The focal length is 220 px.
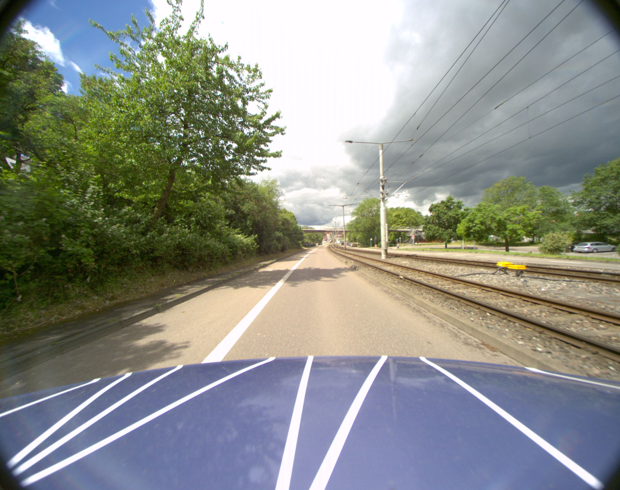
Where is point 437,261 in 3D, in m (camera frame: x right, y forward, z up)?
(8.52, 14.73, -0.95)

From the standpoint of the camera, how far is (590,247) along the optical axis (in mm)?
29329

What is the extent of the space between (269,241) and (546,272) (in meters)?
22.4

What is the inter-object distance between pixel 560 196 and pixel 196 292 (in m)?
63.7

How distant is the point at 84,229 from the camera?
17.7ft

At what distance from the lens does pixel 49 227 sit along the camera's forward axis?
4580 mm

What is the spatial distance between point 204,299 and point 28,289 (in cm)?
366

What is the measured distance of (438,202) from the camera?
49.9m

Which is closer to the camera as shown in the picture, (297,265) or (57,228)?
(57,228)

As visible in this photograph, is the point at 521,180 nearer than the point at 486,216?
No

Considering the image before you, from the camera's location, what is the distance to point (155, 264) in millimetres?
8305

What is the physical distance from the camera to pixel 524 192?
45.3 m

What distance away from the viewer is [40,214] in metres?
4.39

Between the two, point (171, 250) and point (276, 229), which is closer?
point (171, 250)

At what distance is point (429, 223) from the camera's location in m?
50.0

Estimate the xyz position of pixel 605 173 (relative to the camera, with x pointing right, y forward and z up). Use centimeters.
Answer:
(4295, 3179, 1074)

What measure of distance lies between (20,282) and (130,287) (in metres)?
2.73

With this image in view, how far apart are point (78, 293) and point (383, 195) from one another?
20048 millimetres

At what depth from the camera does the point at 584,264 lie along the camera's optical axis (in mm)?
12346

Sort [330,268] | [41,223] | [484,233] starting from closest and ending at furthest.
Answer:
[41,223], [330,268], [484,233]

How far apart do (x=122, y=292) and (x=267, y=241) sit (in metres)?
18.9

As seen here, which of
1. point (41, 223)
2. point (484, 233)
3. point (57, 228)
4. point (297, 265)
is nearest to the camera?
point (41, 223)

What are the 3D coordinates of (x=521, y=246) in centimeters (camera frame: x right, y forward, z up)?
(4234, 4380, 23)
